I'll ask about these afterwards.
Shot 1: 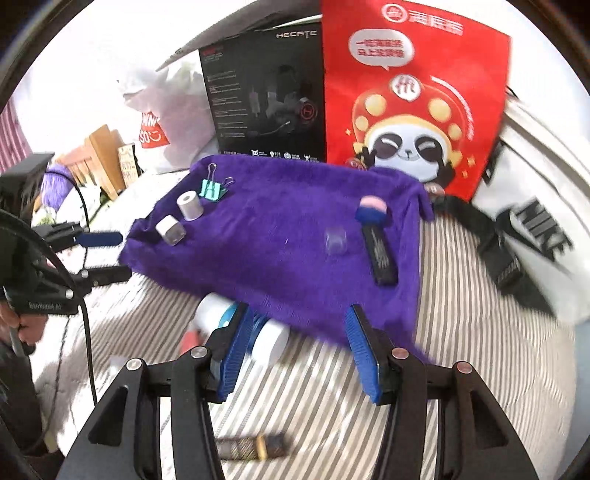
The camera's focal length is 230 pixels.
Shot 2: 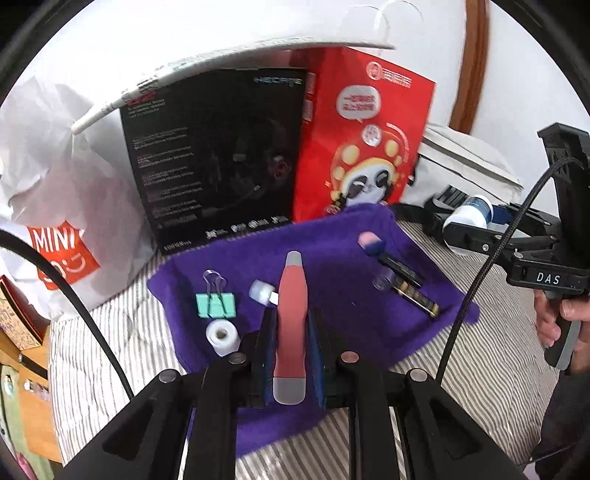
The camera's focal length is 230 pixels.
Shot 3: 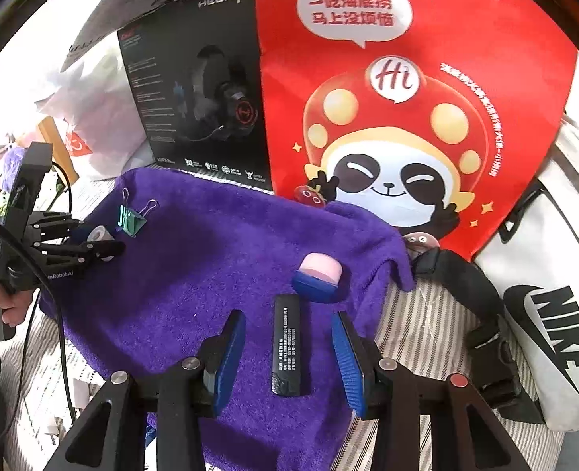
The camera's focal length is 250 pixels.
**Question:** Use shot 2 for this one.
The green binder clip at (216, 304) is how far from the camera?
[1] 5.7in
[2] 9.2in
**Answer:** 2

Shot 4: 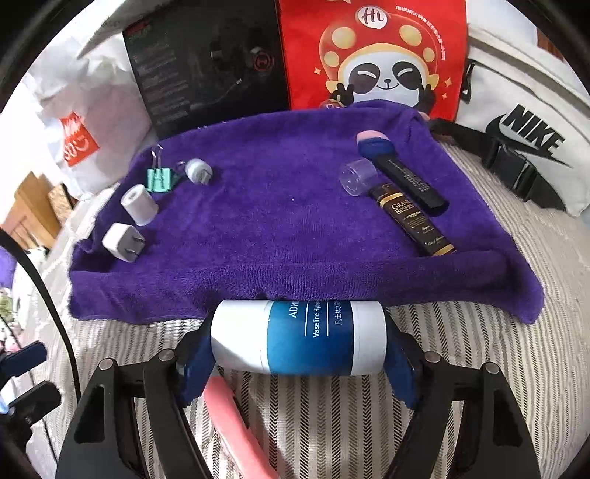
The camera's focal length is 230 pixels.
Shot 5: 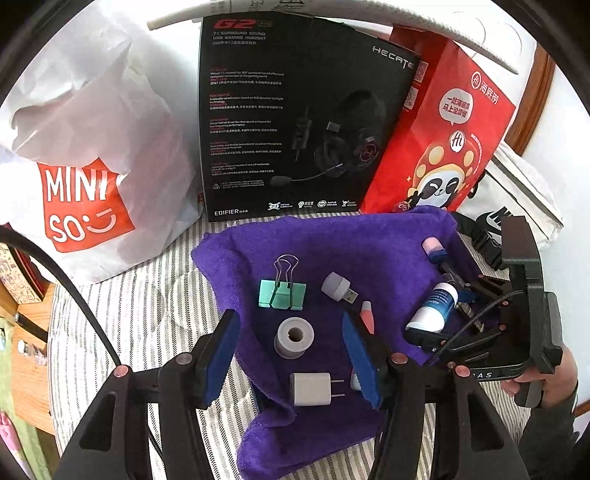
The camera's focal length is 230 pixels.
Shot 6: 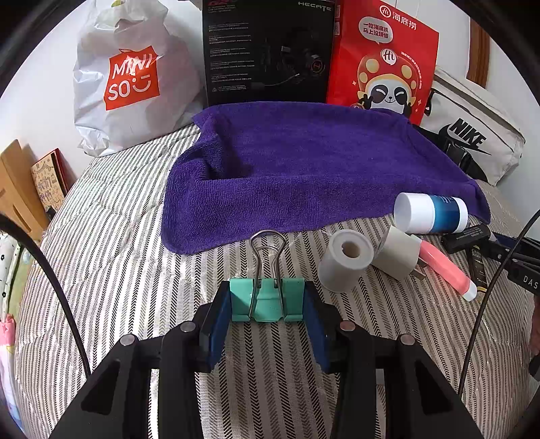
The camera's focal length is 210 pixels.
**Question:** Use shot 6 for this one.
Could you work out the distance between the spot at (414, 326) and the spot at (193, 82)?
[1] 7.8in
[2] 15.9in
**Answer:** 2

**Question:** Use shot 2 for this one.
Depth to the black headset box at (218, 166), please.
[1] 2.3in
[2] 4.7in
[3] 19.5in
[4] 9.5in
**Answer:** 4

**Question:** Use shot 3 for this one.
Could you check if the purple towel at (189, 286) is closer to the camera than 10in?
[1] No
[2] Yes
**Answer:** 2

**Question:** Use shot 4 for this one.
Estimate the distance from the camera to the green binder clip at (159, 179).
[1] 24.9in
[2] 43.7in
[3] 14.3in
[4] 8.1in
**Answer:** 4

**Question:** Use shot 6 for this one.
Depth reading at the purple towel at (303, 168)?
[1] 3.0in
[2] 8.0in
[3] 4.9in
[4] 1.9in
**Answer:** 2

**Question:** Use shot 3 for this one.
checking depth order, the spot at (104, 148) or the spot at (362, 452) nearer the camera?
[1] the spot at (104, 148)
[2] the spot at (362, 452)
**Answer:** 2

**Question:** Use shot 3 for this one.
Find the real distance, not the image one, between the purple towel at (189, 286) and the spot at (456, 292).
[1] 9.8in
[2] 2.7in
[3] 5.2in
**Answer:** 1

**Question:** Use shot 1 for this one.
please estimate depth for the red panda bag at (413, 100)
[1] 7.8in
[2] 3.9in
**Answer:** 1

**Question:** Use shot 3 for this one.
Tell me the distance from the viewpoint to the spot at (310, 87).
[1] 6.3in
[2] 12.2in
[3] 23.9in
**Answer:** 1

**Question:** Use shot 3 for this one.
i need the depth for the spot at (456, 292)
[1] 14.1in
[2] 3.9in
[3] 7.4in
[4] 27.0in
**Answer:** 3

